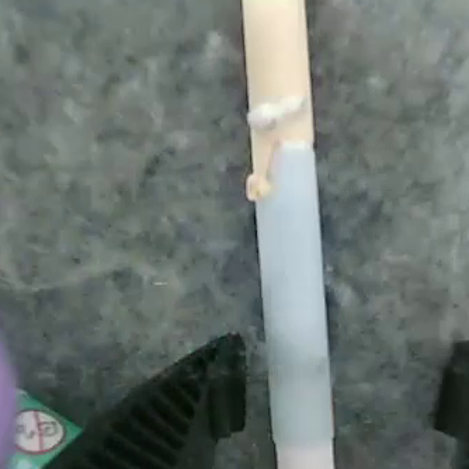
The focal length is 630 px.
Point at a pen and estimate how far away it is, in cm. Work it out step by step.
Position in the image: (292, 268)
Opposite edges: (256, 217), (319, 213)
Size in the image = sqrt((319 - 256)**2 + (217 - 213)**2) = 63 px
True size ~ 1.3 cm
Depth = focal length * true size / size in the image = 630 * 1.3 / 63 = 13.0 cm
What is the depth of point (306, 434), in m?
0.13
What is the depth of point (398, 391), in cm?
13.4
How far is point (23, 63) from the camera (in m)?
0.14
